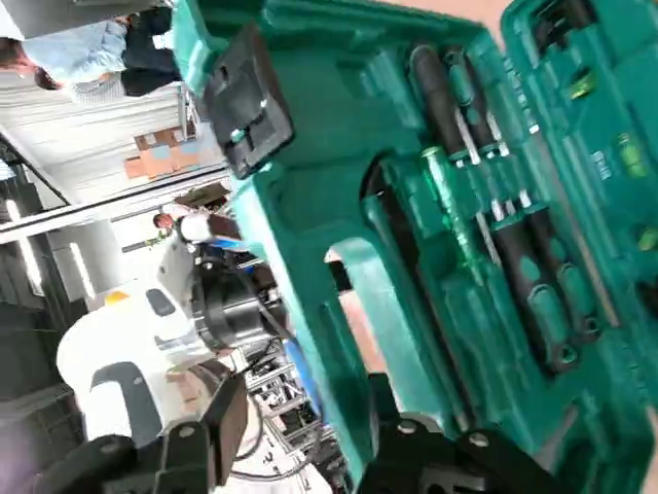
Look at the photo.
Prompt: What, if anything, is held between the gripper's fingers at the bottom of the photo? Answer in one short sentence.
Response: The gripper isn't holding anything.

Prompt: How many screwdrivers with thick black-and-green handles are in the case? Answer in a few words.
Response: Four screwdrivers

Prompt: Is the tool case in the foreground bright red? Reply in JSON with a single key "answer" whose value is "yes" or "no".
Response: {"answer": "no"}

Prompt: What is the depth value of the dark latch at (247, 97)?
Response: Approx. 0.143 m

